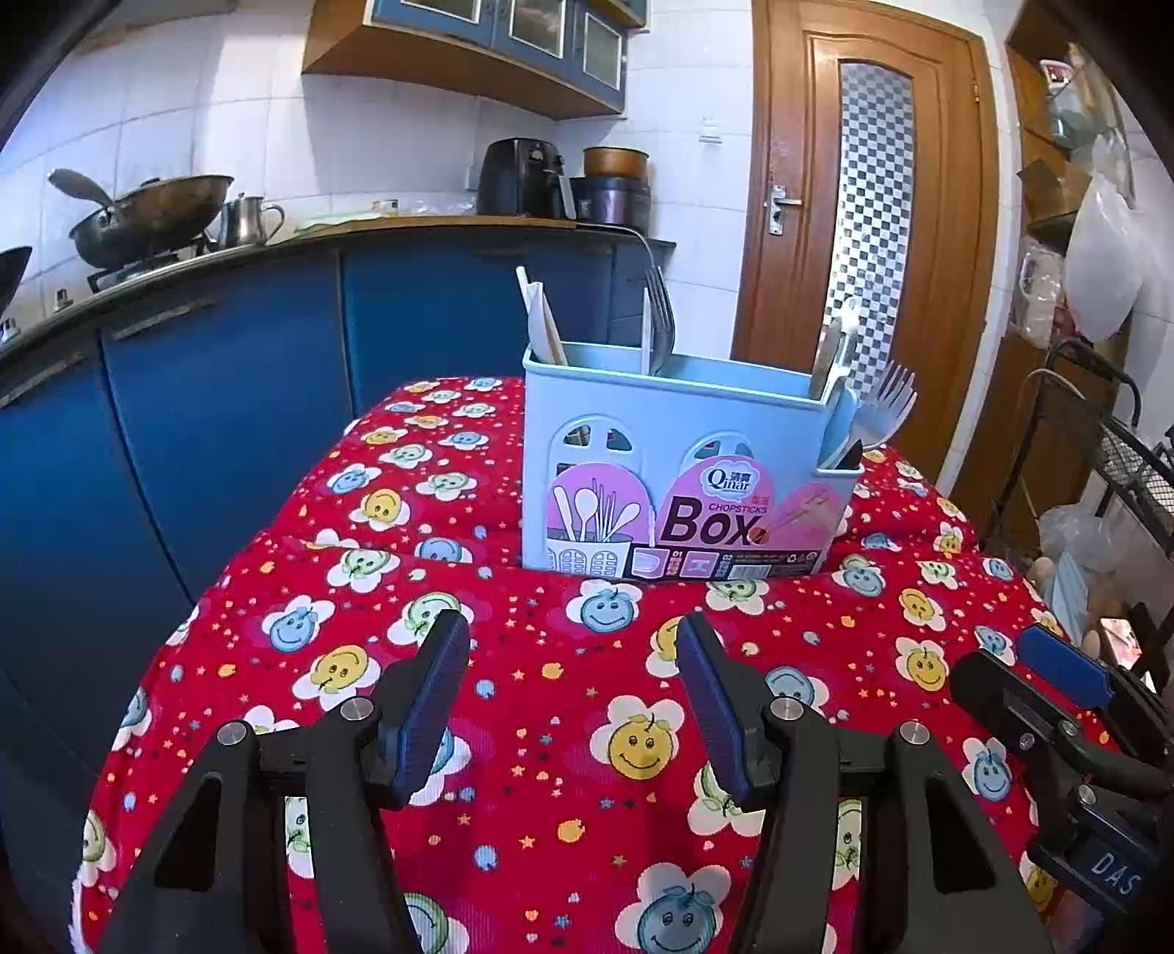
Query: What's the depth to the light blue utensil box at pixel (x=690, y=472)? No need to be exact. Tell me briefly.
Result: From the lens, the light blue utensil box at pixel (x=690, y=472) is about 0.21 meters away.
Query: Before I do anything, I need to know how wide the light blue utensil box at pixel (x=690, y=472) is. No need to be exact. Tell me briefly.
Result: The light blue utensil box at pixel (x=690, y=472) is roughly 0.13 meters across.
